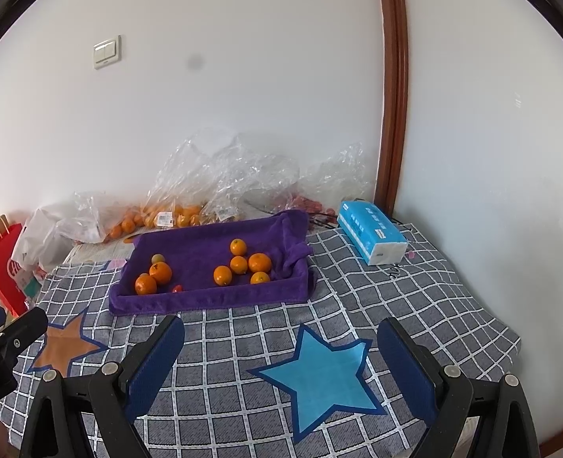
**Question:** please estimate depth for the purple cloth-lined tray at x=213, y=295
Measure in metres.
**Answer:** around 0.356 m

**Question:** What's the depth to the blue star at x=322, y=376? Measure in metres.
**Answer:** around 0.261 m

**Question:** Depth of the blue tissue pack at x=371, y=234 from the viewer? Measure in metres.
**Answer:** around 0.434 m

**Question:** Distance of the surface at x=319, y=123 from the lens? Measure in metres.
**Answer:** around 0.635 m

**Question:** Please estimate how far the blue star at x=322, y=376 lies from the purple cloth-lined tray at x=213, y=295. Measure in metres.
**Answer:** around 0.201 m

